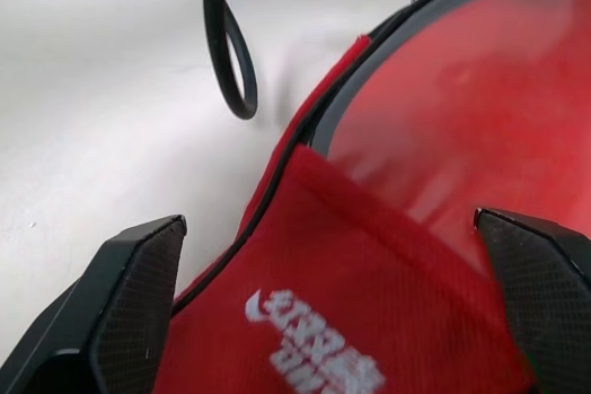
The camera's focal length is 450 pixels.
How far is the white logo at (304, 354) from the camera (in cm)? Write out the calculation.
True size ≈ 1.5 cm
Opposite edges: (283, 376), (330, 329)
Apparent size = √((330 − 283)² + (376 − 329)²) = 66 px
Distance from the camera = focal length × true size ÷ apparent size = 450 × 1.5 ÷ 66 = 10.2 cm
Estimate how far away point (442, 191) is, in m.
0.116
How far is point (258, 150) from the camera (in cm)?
15.2
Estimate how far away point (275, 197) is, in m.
0.125
